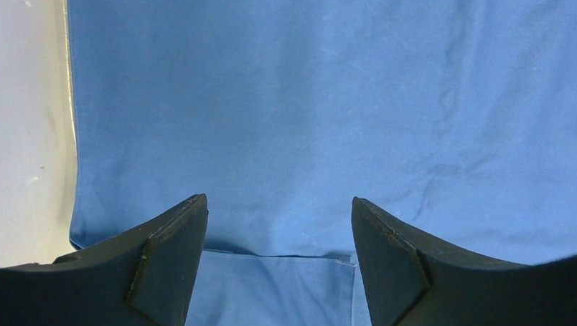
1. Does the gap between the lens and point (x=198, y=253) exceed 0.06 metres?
Yes.
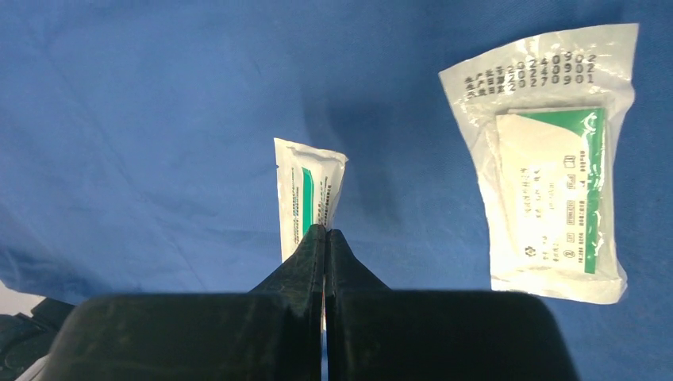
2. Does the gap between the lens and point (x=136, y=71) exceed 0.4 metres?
No.
